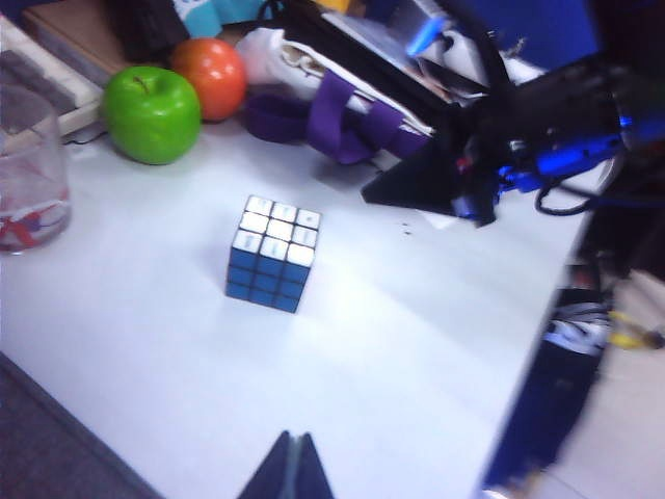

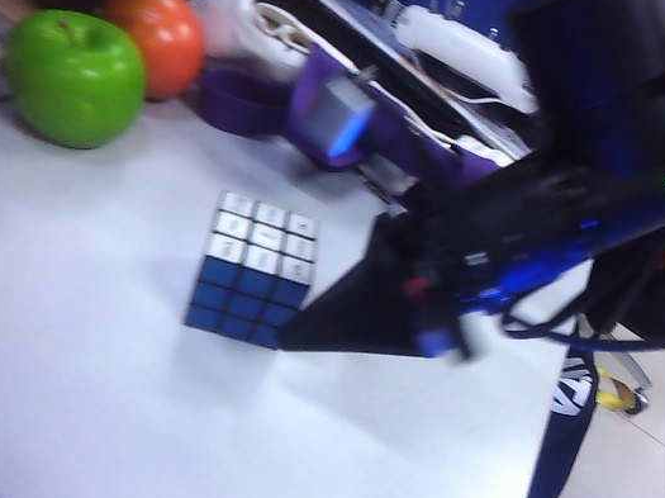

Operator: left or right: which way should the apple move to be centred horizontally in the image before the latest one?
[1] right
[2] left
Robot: [1]
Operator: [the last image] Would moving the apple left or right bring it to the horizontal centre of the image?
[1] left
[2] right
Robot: [2]
